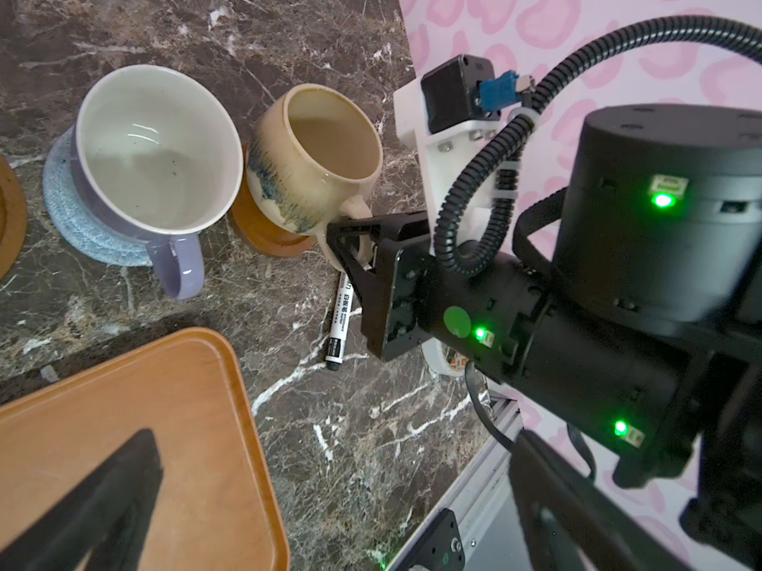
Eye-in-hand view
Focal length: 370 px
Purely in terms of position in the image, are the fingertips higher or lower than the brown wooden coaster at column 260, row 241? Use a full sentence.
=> In the image, the fingertips appear lower than the brown wooden coaster at column 260, row 241.
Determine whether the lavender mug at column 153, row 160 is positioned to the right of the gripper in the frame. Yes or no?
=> no
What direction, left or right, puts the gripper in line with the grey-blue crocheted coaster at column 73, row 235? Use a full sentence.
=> With respect to the fingers, the grey-blue crocheted coaster at column 73, row 235 is located on the left.
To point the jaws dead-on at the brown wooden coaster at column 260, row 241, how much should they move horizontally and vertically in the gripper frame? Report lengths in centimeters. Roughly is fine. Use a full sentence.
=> The sideways and vertical offset from the gripper's axis to the brown wooden coaster at column 260, row 241 is 6 cm to the left and 6 cm down.
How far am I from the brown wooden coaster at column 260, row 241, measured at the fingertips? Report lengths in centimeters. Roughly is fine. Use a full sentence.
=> The brown wooden coaster at column 260, row 241 is located 24 cm from the end effector's fingertips.
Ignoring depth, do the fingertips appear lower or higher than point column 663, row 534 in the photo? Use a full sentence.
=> In the photo, the fingertips appear higher than point column 663, row 534.
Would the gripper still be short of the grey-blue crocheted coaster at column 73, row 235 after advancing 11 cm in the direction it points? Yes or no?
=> yes
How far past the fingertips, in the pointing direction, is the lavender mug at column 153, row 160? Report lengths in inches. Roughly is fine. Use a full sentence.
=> The along-axis distance from the fingertips to the lavender mug at column 153, row 160 works out to 8 in.
